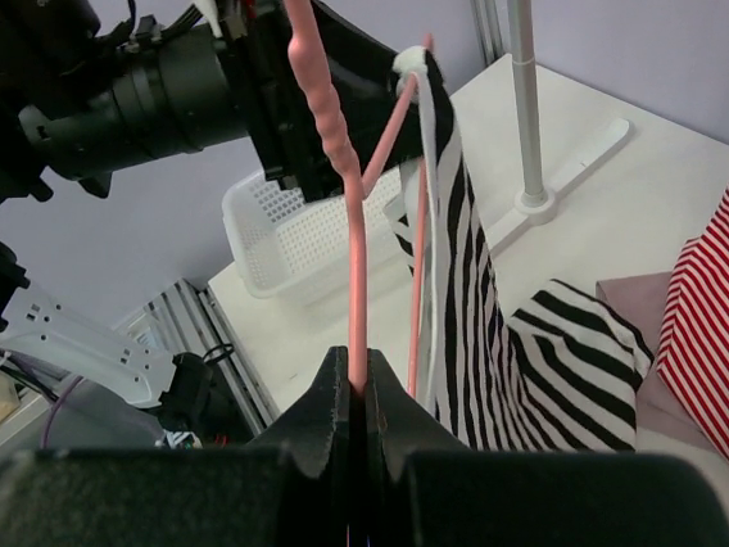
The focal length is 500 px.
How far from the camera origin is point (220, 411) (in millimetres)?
672

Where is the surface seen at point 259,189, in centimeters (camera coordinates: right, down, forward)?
(-17.5, -14.0, 84.6)

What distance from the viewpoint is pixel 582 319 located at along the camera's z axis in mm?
610

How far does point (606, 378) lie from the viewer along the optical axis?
0.560 meters

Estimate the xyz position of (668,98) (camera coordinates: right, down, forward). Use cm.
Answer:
(43.1, -24.9, 71.5)

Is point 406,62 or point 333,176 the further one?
point 406,62

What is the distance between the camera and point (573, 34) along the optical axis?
2.584ft

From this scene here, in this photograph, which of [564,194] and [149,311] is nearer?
[564,194]

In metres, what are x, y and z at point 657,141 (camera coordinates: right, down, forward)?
(0.420, -0.188, 0.719)

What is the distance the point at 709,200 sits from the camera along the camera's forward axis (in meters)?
0.640

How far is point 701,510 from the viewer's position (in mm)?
31

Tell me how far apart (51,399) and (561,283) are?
84.5 centimetres

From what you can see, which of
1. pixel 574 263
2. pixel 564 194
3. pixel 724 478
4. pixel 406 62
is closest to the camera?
pixel 406 62

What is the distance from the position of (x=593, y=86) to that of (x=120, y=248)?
2.677 feet

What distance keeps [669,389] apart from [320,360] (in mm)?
430

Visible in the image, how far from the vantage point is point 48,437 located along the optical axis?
2.693 ft

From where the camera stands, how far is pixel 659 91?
2.366 ft

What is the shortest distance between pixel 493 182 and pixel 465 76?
0.320 metres

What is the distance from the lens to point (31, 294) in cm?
48.1

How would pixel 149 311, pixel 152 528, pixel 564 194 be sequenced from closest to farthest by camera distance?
pixel 152 528 < pixel 564 194 < pixel 149 311

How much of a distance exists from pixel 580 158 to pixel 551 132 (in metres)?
0.091

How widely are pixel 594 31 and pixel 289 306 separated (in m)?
0.615

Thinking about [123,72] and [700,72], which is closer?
[123,72]
